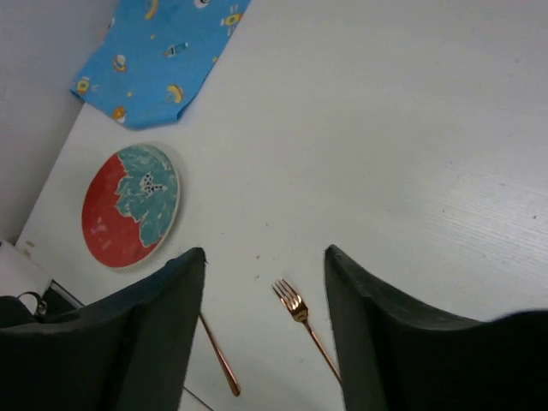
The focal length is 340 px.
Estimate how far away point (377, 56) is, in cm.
46.8
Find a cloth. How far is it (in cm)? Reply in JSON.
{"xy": [157, 56], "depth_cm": 64.9}
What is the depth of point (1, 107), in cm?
62.4
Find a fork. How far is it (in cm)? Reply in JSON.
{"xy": [286, 293], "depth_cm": 43.9}
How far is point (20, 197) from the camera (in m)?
0.705
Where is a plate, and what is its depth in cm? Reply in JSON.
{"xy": [132, 197], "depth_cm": 57.6}
